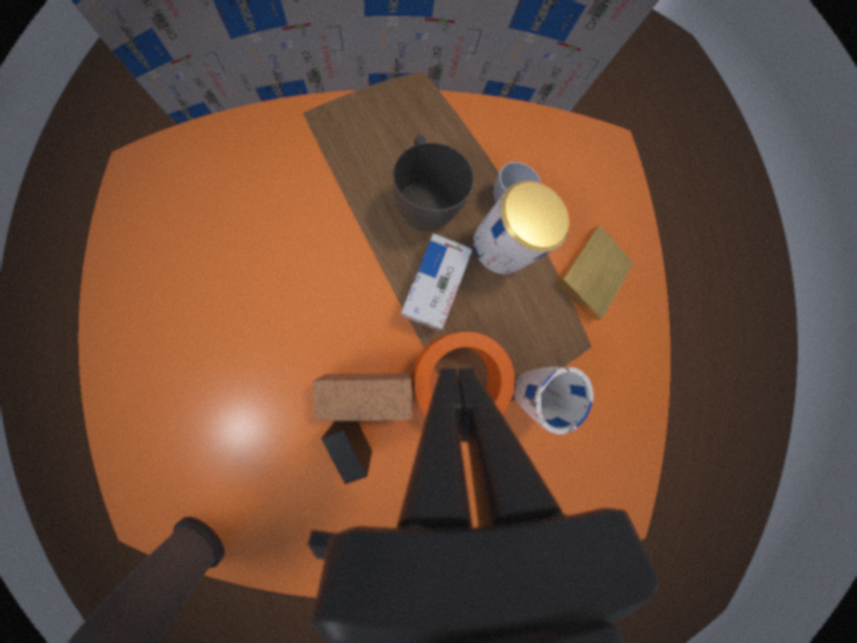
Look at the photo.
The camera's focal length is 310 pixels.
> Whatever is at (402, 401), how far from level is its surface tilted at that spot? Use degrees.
0
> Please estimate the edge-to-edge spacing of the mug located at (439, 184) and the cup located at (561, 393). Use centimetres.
18.7
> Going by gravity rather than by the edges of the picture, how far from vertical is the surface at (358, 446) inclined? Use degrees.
1
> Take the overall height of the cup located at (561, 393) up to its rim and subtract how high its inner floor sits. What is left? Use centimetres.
8.7
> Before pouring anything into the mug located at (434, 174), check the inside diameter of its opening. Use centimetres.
8.1
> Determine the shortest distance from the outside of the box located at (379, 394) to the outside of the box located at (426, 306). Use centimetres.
5.8
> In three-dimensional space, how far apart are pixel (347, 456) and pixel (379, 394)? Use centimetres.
6.8
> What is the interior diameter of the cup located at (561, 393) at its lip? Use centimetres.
5.9
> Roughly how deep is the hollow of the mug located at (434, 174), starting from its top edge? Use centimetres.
7.3
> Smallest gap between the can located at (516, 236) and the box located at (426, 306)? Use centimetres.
1.4
